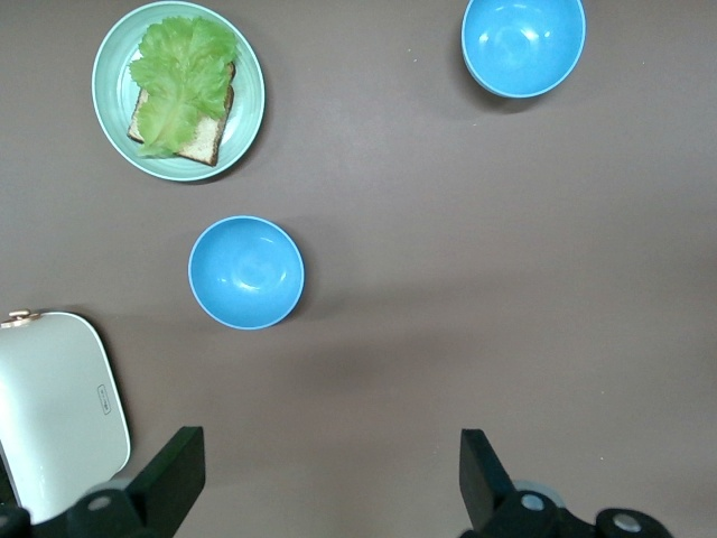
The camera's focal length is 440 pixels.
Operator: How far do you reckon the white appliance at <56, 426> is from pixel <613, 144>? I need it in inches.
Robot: ~28.4 in
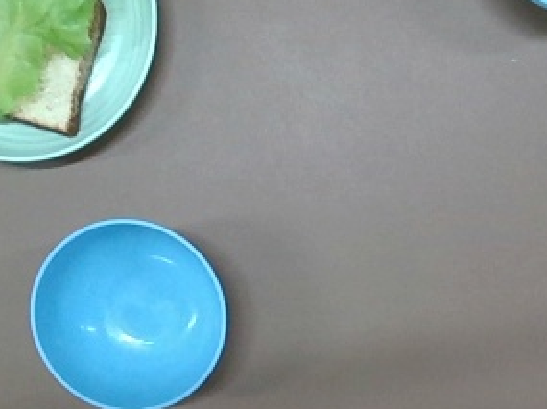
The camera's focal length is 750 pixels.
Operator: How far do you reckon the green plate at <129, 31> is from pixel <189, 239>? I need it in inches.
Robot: ~6.0 in
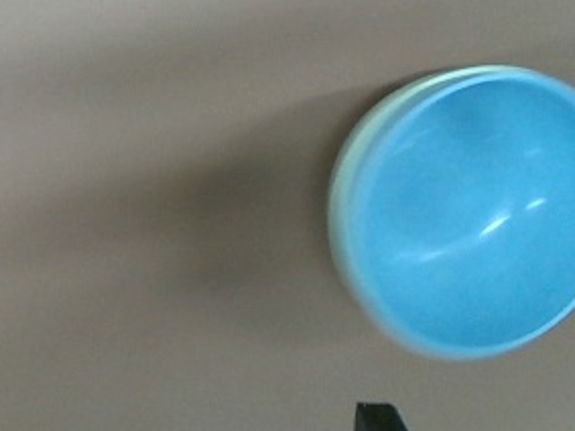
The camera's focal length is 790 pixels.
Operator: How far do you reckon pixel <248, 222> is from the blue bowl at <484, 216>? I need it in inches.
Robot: ~5.0 in
